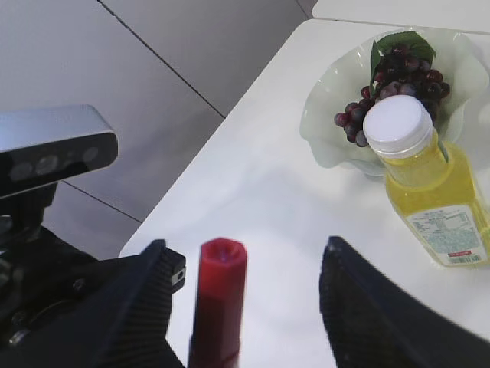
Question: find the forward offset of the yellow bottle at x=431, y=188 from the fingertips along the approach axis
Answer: 5.6 in

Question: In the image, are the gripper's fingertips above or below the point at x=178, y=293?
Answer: above

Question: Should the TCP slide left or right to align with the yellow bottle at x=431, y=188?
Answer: right

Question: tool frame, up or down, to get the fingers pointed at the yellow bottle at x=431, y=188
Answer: down

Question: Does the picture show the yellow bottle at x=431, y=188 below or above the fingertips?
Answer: above

